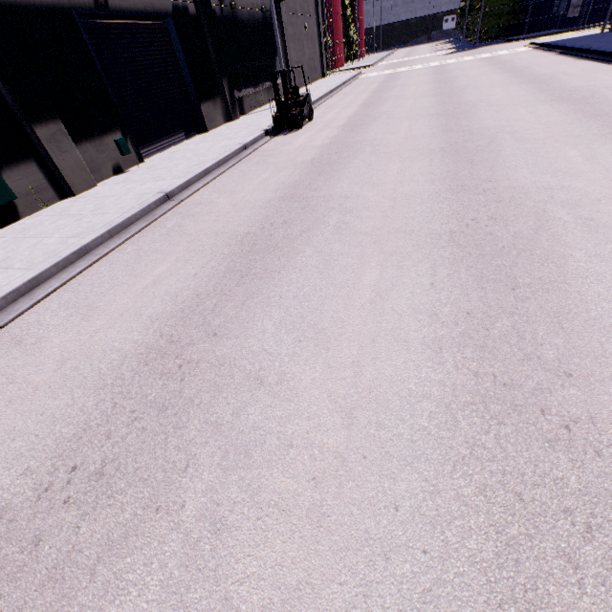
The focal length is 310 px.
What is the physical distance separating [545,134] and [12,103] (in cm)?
1409

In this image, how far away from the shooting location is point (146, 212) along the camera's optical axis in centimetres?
779

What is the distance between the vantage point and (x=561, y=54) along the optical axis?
773 inches

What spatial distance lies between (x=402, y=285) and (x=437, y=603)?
3137 millimetres

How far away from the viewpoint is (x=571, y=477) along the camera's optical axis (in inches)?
85.6

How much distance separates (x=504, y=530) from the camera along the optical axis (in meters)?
2.01

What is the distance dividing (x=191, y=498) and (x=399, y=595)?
1.61 m

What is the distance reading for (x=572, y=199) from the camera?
5207 millimetres

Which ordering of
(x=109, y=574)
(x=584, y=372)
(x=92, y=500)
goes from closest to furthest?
(x=109, y=574), (x=92, y=500), (x=584, y=372)

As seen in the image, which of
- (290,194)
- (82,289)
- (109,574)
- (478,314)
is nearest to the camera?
(109,574)

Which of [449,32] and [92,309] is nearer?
[92,309]

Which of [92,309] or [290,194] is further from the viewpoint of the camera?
[290,194]

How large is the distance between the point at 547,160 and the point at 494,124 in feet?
12.4

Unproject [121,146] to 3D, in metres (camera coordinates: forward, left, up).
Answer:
(10.83, 6.51, 5.63)

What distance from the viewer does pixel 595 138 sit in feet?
23.9

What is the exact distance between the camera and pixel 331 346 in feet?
11.4

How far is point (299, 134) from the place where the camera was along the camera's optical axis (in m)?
13.1

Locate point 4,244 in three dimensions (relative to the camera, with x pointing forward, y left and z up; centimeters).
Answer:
(718, 707, 145)

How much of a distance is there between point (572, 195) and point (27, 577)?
829 cm

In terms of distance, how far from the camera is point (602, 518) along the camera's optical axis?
198 cm

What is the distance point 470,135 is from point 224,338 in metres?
9.55

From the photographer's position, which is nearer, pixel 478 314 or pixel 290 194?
pixel 478 314

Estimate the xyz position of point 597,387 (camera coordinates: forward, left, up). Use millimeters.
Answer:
(2643, -2515, -706)
